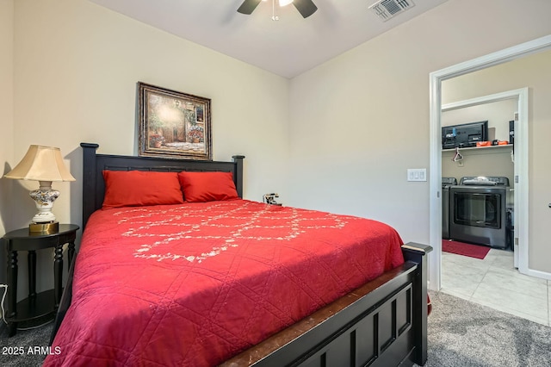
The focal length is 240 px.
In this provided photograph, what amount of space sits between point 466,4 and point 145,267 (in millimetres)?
3099

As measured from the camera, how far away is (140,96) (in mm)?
2547

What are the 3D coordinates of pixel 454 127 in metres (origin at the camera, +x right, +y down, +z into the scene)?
(3.23, -1.02, 4.37)

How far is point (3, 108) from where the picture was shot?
1.78 m

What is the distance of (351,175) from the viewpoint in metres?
3.08

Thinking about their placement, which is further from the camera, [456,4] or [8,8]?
[456,4]

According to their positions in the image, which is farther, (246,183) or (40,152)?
(246,183)

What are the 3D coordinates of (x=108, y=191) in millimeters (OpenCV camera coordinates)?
(-1509, 74, 2178)

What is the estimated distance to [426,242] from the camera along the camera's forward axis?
2373 millimetres

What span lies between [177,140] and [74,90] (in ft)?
3.23

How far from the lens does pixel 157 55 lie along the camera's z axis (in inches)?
106

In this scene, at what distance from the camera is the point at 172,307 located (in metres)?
0.60

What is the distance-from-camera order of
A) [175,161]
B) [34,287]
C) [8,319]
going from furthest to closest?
[175,161], [34,287], [8,319]

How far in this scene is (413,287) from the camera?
138 cm

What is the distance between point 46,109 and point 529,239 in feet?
16.1

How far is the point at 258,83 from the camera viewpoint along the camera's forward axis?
142 inches

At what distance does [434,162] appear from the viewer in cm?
230

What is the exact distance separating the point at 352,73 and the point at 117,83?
268 cm

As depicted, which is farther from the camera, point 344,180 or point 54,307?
point 344,180

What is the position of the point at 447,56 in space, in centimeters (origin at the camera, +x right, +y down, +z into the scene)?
(161, -119, 227)

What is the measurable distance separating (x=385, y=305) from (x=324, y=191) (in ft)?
7.60

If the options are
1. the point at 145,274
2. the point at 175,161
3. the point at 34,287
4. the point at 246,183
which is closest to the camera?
the point at 145,274

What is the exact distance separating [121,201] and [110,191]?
0.15m
